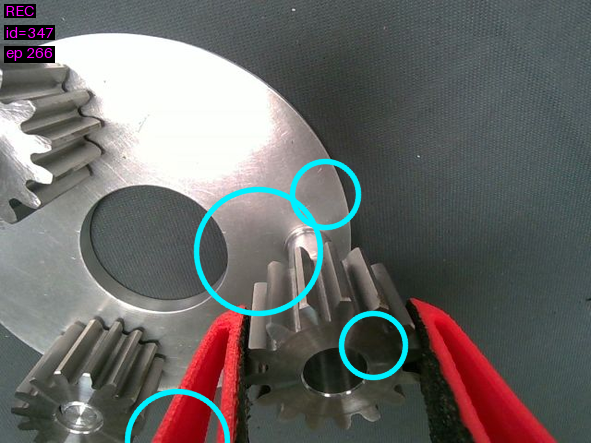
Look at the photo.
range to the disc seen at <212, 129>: 109 mm
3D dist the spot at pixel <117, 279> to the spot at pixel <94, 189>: 40 mm
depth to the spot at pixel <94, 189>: 115 mm
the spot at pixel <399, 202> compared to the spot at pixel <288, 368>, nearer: The spot at pixel <288, 368>
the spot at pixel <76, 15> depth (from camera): 97 mm
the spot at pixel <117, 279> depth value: 137 mm
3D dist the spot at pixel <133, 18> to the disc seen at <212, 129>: 36 mm
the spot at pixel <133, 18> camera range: 98 mm
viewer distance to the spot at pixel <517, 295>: 153 mm
